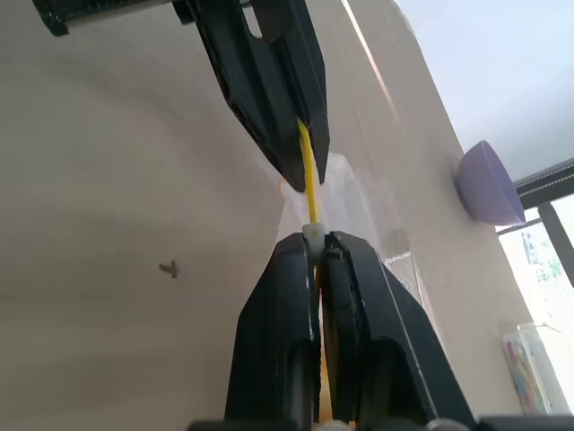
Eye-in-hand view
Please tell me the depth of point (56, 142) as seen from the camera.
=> 12.8cm
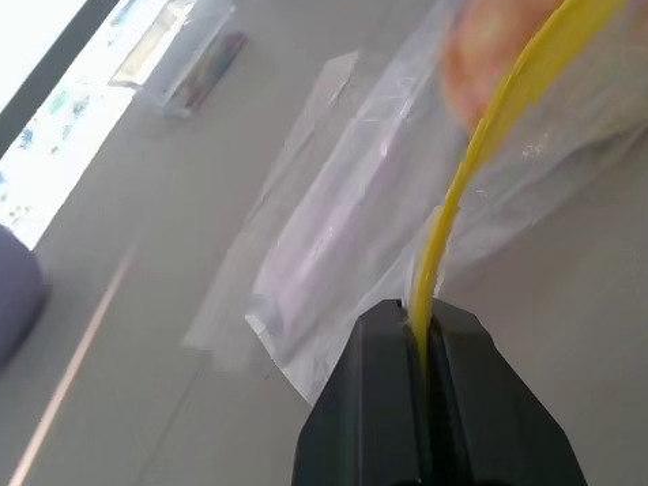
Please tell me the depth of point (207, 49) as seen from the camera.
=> 44.4cm
